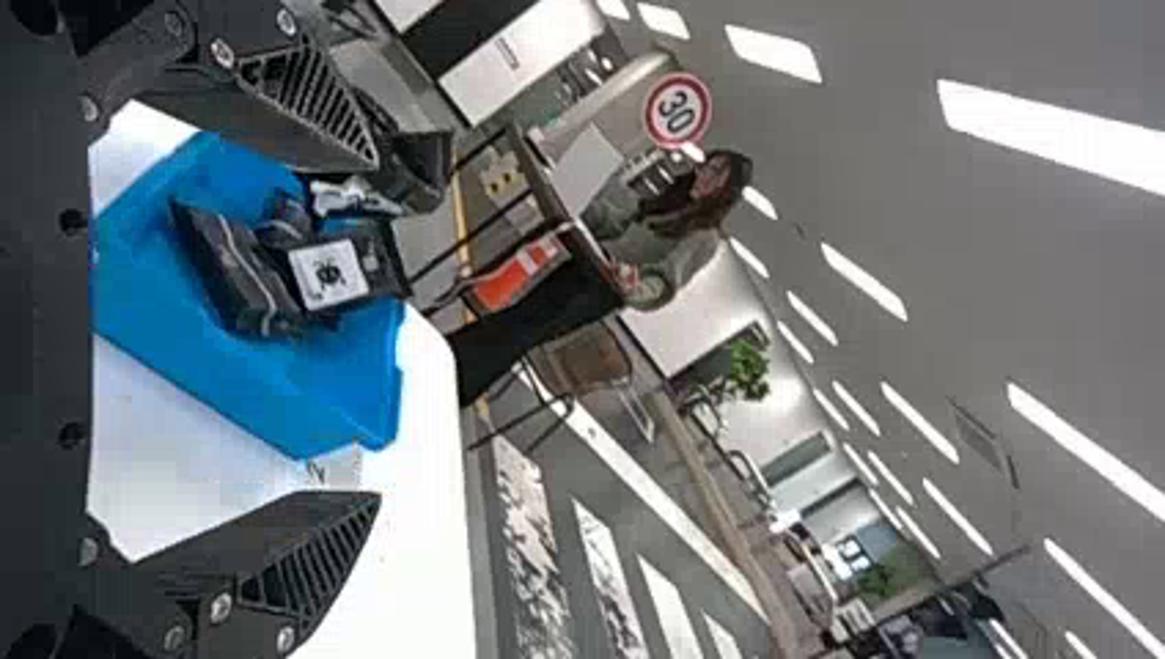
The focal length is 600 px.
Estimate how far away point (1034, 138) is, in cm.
240.8
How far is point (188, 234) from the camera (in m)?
0.479
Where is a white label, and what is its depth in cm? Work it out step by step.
Position in the image: (325, 264)
Endpoints: (297, 284), (359, 263)
Apparent size = √((359 - 297)² + (284 - 263)²) = 65 px
True size ≈ 6.0 cm
Depth = focal length × true size / apparent size = 600 × 6.0 / 65 = 55.4 cm
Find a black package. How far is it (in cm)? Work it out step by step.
Position in the image: (248, 295)
Endpoints: (195, 209), (274, 335)
Apparent size = √((274 - 195)² + (335 - 209)²) = 149 px
True size ≈ 11.8 cm
Depth = focal length × true size / apparent size = 600 × 11.8 / 149 = 47.5 cm
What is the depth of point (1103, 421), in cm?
329.1
